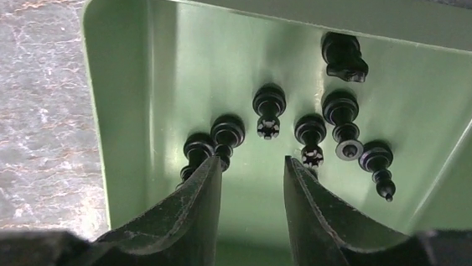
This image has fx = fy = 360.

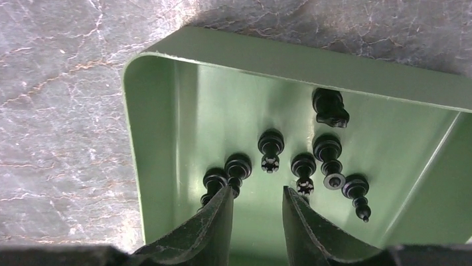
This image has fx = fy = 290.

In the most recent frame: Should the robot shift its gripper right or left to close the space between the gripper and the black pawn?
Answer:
right
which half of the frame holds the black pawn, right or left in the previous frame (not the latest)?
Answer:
right
